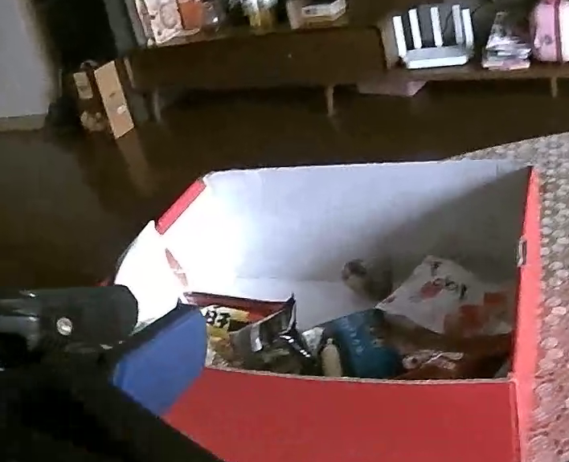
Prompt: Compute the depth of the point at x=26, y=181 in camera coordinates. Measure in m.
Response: 2.410 metres from the camera.

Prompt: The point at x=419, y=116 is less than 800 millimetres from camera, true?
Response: no

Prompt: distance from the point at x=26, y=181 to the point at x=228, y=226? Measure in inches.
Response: Around 85.3 inches, point to point.

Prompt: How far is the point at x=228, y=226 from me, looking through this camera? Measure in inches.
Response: Roughly 20.9 inches.

